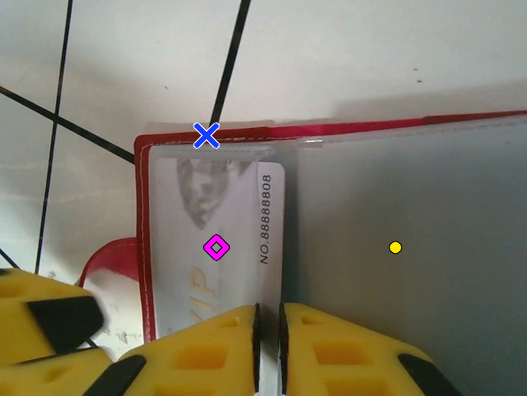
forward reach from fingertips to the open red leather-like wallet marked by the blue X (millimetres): 44
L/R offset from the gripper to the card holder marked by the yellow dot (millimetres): right 30
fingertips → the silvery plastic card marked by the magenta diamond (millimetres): 28
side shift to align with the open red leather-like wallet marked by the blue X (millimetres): left 22
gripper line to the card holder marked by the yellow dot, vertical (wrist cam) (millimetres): up 27
